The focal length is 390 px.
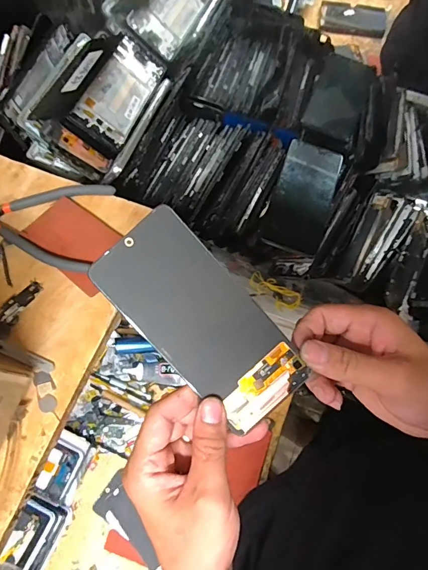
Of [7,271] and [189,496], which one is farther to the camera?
[7,271]

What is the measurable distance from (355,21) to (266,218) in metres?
0.815

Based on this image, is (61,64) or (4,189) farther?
(61,64)

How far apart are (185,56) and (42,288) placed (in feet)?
1.201

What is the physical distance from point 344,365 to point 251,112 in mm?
430

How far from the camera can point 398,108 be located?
1.977 feet

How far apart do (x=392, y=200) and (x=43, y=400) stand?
0.501m

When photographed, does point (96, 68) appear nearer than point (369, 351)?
No

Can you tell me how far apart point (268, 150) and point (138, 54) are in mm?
206

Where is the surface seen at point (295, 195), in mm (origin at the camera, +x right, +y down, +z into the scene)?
(107, -117, 516)

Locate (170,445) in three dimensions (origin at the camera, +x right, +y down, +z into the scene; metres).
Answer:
(-0.031, 0.115, 0.282)

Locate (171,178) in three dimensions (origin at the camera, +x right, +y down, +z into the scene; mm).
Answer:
(-57, -143, 531)

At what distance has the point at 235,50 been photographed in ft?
2.002

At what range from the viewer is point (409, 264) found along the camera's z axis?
508mm

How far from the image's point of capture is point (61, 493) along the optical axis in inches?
24.03

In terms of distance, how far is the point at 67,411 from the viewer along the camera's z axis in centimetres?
32.9

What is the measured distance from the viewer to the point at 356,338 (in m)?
0.295

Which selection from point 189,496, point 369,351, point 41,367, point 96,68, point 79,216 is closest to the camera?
point 189,496

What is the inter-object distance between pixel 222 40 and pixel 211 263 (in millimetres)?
497

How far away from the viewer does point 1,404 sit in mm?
287

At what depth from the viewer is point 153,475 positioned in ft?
0.850

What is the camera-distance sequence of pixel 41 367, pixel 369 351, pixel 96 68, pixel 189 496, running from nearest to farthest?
pixel 189 496
pixel 369 351
pixel 41 367
pixel 96 68

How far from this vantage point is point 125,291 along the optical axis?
0.876 ft
